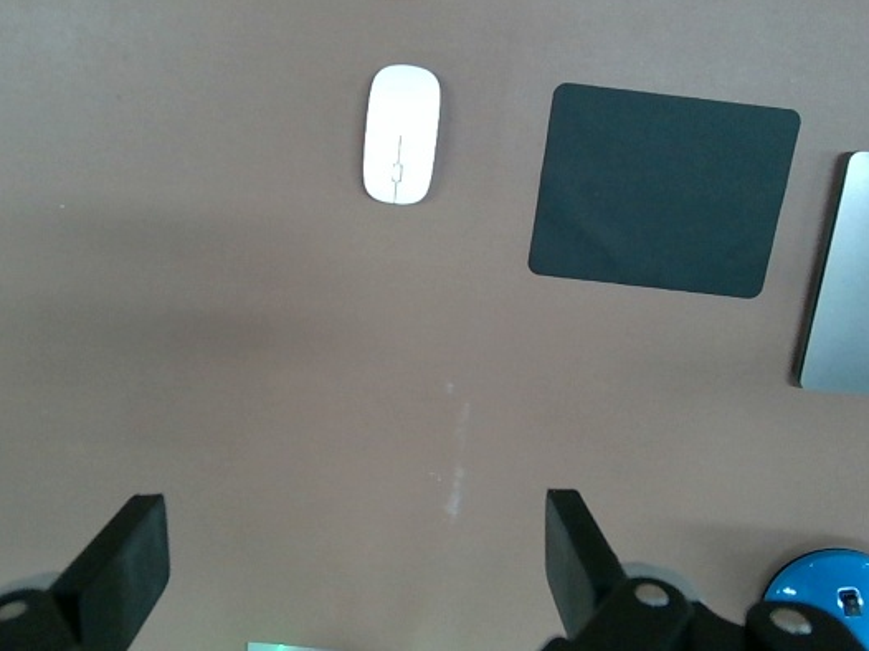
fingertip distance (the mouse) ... 41 cm
